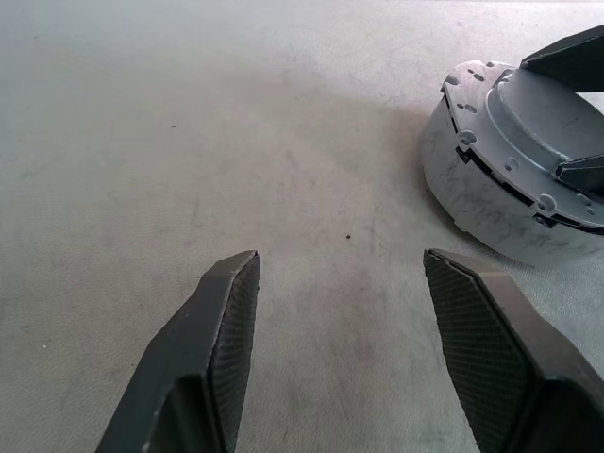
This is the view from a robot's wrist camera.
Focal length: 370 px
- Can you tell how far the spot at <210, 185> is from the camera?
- The camera is 13 centimetres from the spot at <210, 185>.
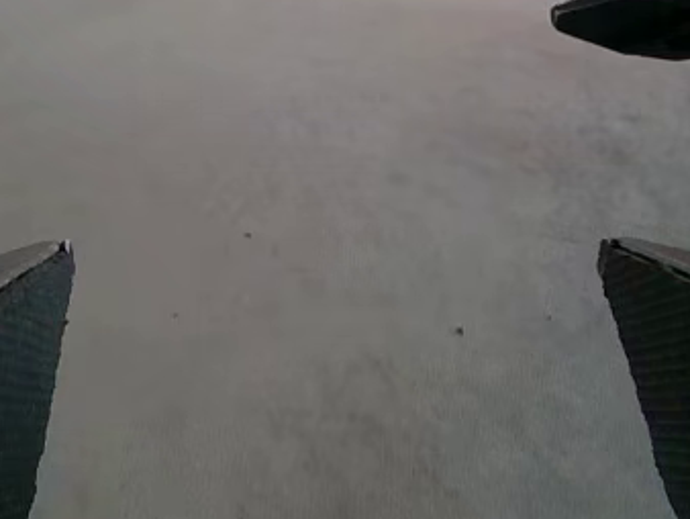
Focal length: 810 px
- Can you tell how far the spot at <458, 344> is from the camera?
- The camera is 18 centimetres from the spot at <458, 344>.
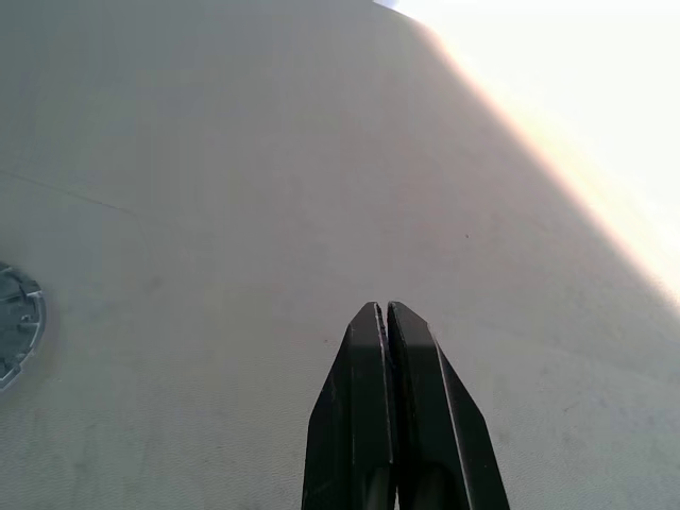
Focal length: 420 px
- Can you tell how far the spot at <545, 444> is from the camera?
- The camera is 21 centimetres from the spot at <545, 444>.
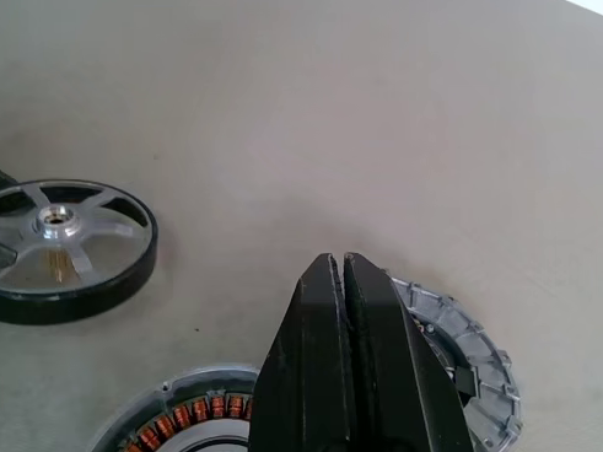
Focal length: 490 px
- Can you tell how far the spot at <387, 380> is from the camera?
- The camera is 7 centimetres from the spot at <387, 380>.
